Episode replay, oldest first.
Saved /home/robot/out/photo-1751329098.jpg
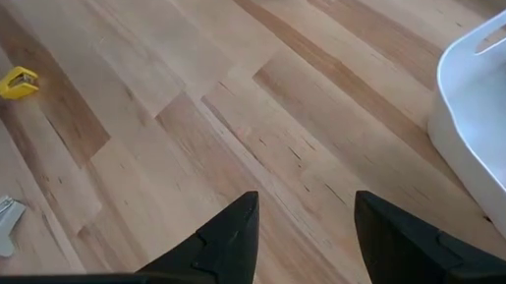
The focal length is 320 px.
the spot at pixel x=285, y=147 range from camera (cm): 25.9
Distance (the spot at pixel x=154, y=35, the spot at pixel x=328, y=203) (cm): 24.6
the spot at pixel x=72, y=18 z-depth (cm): 38.7
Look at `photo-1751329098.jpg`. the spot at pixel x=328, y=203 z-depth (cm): 23.6
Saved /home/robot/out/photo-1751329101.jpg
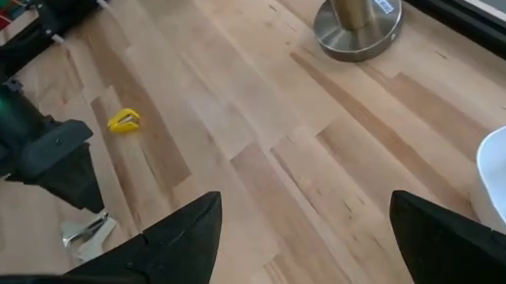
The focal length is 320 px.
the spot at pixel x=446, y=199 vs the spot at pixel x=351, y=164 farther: spot at pixel x=351, y=164
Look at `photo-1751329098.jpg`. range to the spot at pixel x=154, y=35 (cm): 34.0
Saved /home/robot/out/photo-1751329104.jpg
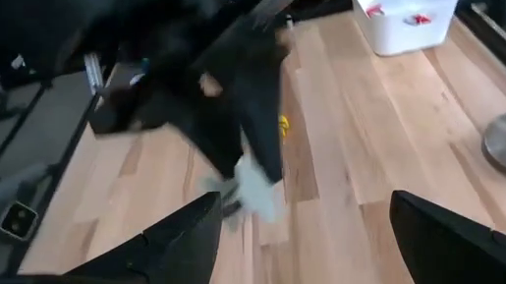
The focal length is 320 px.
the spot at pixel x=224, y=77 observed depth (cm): 17.5
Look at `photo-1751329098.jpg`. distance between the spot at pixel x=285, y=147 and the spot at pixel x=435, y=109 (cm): 11.5
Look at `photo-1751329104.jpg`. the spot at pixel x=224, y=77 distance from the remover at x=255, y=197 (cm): 7.3
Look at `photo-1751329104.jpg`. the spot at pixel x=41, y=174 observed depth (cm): 56.0
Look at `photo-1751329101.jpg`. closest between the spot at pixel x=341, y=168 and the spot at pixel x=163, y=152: spot at pixel x=341, y=168
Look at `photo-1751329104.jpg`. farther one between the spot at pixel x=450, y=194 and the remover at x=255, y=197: spot at pixel x=450, y=194
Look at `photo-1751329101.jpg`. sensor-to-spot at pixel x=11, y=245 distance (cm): 44.6
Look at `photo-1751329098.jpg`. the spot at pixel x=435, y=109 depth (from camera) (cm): 18.5
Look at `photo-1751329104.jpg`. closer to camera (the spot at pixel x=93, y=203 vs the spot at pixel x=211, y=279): spot at pixel x=211, y=279
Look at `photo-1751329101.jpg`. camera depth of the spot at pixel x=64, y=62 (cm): 59.6
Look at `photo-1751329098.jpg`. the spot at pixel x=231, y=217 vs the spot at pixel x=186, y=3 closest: spot at pixel x=231, y=217
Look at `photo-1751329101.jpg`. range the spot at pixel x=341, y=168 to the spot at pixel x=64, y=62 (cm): 53.9
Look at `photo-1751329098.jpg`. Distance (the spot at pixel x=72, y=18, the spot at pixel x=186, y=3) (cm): 14.8
